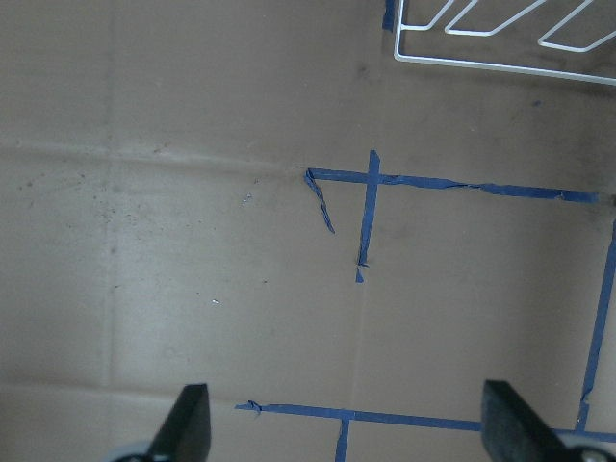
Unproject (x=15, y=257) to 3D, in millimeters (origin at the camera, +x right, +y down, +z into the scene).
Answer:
(-292, 26, 442)

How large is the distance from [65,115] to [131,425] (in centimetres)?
31.8

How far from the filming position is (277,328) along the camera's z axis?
0.448m

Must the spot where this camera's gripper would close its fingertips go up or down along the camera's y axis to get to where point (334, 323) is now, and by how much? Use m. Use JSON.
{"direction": "down", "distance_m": 0.035}

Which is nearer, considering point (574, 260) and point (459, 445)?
point (574, 260)

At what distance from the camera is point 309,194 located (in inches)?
16.90

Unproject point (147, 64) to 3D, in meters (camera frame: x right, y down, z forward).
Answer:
(-0.151, -0.155, 0.415)

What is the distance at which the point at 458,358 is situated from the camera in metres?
0.448

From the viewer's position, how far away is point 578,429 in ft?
1.494

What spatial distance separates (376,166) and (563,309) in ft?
0.761

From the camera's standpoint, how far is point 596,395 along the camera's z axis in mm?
450

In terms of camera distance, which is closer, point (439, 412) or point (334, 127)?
point (334, 127)

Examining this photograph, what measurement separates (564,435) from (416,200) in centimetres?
28.9

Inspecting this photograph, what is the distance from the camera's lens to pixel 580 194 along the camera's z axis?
0.424 meters

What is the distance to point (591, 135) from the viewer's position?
0.417m

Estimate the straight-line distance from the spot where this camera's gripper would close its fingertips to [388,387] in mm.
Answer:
317

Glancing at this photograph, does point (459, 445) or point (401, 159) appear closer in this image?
point (401, 159)

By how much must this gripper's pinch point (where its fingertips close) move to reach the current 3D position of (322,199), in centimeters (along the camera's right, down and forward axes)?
(0.1, -8.8, 26.9)

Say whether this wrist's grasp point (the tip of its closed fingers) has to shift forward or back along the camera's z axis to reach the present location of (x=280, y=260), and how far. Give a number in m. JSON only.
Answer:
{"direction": "forward", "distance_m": 0.278}

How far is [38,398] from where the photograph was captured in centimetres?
46.3

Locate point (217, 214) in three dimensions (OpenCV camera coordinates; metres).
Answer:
(-0.090, -0.016, 0.433)

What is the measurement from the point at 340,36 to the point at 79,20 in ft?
0.791

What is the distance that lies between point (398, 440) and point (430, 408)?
0.047 meters

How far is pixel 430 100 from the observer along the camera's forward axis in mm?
415

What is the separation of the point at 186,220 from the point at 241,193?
0.060m
